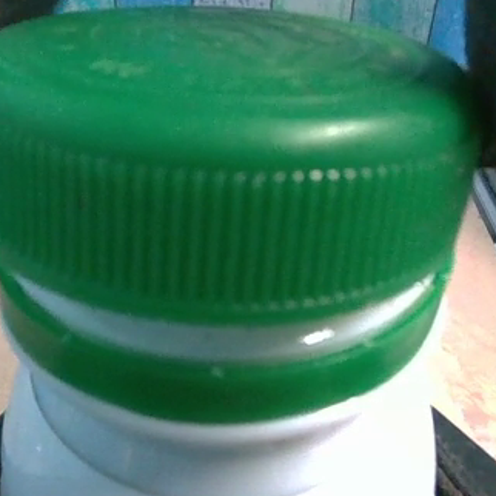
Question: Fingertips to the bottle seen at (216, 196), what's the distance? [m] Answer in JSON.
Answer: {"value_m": 0.062}

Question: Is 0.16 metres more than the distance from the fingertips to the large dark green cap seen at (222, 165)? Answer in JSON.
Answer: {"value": true}

